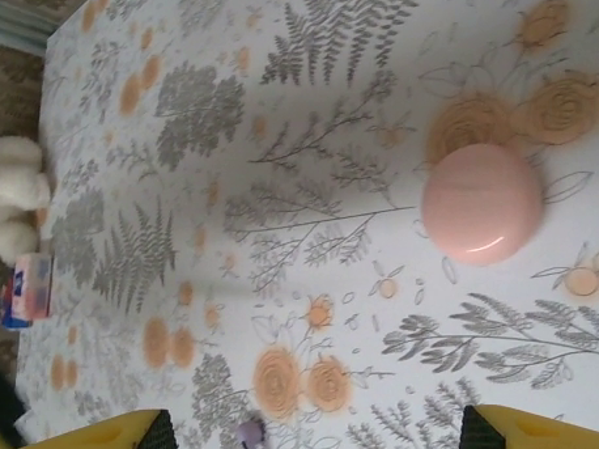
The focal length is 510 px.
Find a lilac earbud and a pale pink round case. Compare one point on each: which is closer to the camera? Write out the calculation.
Lilac earbud: pixel (249, 432), depth ≈ 30.1 cm
Pale pink round case: pixel (481, 200), depth ≈ 19.9 cm
Compare the depths: 19.9 < 30.1
Closer to the camera: pale pink round case
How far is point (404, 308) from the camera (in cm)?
24.3
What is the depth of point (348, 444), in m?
0.259
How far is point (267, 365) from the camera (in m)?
0.309
